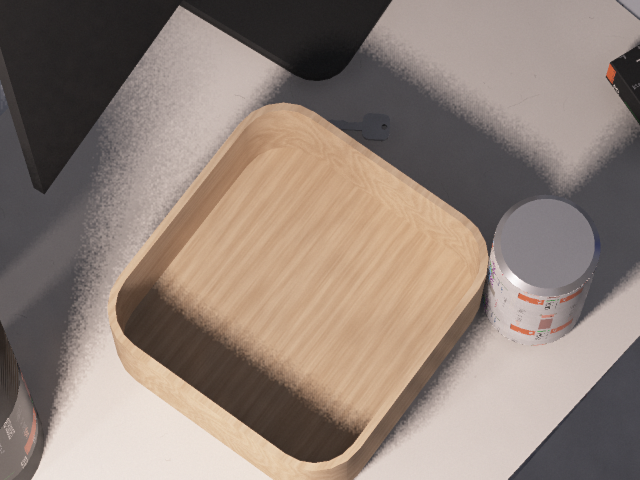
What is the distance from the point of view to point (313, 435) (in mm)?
1749

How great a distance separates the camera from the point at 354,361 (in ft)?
5.787

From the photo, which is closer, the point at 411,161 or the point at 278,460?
the point at 278,460

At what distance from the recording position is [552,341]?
5.787ft

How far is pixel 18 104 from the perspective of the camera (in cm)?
149.9

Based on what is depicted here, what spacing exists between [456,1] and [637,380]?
2.548ft

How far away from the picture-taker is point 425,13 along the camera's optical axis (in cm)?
184.1

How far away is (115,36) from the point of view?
1.596m

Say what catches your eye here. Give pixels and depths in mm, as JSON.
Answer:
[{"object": "bin", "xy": [298, 296], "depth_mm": 1777}]

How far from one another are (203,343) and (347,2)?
0.256 metres

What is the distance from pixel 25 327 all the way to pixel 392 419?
0.251 metres

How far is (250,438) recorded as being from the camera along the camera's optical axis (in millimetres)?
1675

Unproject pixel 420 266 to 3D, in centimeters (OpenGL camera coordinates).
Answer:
(6.6, -1.7, -178.4)

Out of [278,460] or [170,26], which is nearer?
[278,460]

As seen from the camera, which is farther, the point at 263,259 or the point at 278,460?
the point at 263,259

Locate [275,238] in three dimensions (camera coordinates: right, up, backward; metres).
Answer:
(-0.029, 0.001, -1.789)

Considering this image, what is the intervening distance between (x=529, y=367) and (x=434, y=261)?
9.4 centimetres

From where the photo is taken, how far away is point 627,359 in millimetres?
2539
